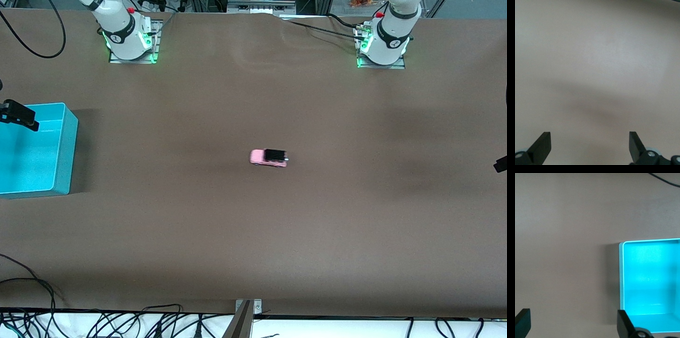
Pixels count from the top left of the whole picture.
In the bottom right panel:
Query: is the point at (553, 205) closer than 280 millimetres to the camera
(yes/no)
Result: No.
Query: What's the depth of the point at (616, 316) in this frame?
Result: 601 millimetres.
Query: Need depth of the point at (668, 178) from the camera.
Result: 538 millimetres.
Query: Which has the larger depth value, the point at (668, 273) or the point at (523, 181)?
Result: The point at (668, 273).
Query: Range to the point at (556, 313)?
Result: 582 millimetres.
